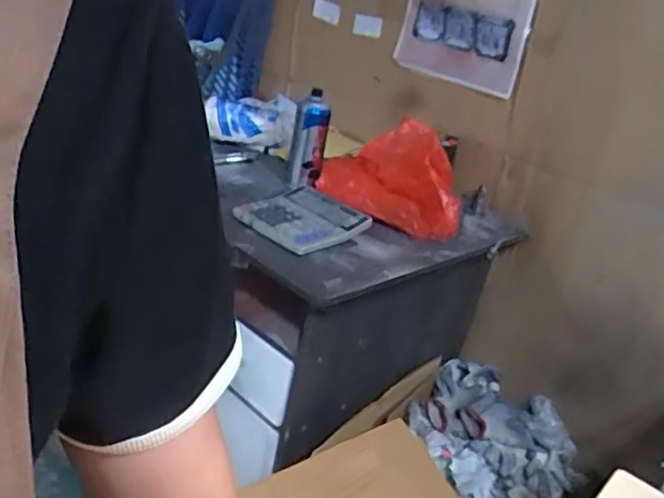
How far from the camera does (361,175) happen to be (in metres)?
1.23

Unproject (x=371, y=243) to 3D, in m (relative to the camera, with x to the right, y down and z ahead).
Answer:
(0.067, -0.010, 1.070)

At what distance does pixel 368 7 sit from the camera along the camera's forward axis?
1.59 metres

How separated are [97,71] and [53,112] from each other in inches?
0.78

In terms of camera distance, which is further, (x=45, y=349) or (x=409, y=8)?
(x=409, y=8)

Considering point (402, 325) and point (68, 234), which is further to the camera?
point (402, 325)

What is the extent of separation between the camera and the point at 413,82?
62.15 inches

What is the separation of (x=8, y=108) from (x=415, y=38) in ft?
4.66

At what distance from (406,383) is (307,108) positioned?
1.908 ft

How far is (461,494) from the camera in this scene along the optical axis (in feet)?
3.85

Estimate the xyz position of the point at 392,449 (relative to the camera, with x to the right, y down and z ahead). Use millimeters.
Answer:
(106, 352, 1106)

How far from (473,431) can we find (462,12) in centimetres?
89.8

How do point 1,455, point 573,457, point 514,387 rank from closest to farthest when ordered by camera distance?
point 1,455
point 573,457
point 514,387

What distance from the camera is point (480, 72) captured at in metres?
1.38

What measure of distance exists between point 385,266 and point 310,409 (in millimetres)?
272

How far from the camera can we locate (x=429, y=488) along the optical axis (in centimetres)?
105.8

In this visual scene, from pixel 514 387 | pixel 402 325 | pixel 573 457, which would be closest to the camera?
pixel 402 325

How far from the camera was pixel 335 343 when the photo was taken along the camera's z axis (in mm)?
1034

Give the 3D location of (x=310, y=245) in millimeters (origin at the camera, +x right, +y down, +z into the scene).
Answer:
(-34, -5, 1000)

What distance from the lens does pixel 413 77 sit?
61.90 inches

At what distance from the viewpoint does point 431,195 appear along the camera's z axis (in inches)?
46.18

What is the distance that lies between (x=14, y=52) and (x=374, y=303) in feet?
2.93

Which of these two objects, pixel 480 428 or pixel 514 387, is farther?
pixel 514 387
